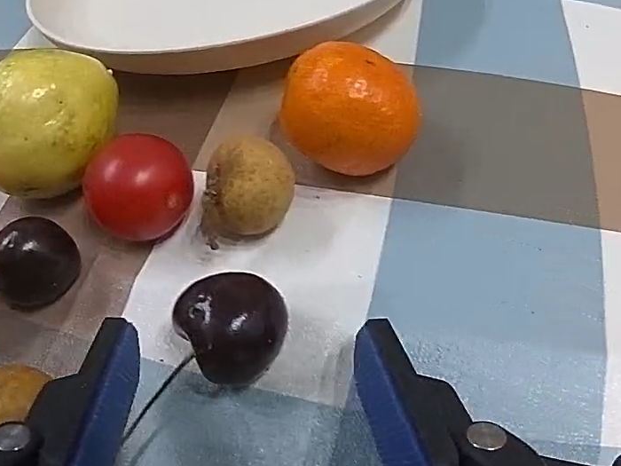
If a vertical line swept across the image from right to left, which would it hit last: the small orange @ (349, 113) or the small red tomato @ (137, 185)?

the small red tomato

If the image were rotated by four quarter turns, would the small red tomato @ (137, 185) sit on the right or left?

left

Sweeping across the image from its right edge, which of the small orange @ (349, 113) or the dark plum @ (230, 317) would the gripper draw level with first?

the small orange

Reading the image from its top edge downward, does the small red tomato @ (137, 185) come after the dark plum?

no

